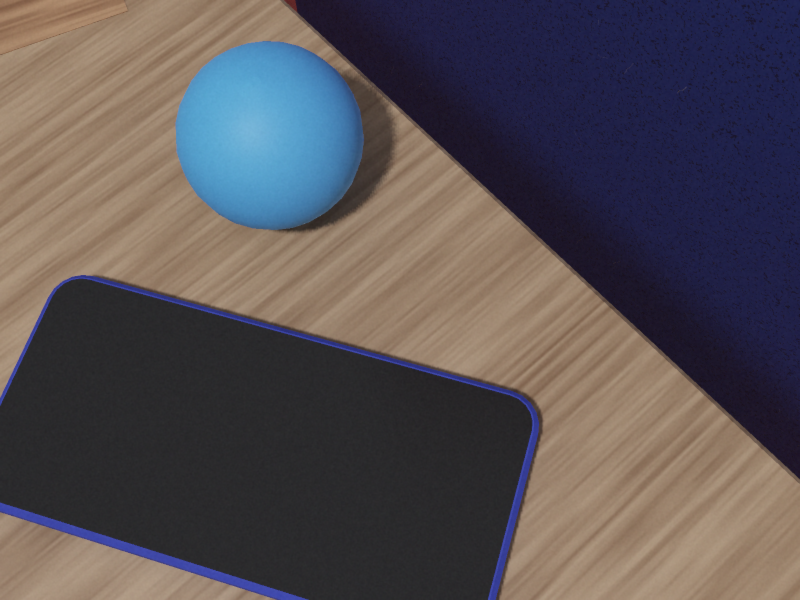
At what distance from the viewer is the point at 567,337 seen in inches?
12.13

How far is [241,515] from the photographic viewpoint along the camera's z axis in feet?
0.923

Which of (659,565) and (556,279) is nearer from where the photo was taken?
(659,565)

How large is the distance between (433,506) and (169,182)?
14.0cm

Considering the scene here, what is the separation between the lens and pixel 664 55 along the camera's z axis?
2.057 feet

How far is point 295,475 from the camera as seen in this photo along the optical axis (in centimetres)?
28.5

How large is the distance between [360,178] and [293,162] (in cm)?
5.3

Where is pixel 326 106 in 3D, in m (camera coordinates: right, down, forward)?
(-0.021, -0.055, 0.286)

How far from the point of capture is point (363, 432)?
0.290 metres

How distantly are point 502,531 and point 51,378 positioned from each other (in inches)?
5.51

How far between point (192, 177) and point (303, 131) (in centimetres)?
3.8

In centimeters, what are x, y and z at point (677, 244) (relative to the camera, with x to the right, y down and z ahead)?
(21.1, -4.2, 76.6)

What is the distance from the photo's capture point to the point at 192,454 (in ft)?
0.947

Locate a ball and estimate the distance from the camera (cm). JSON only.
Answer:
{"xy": [269, 135], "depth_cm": 27.9}

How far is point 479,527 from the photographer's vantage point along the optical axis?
27.8 centimetres

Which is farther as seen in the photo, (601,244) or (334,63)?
(601,244)

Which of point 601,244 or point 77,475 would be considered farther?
point 601,244

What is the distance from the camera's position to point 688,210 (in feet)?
2.369
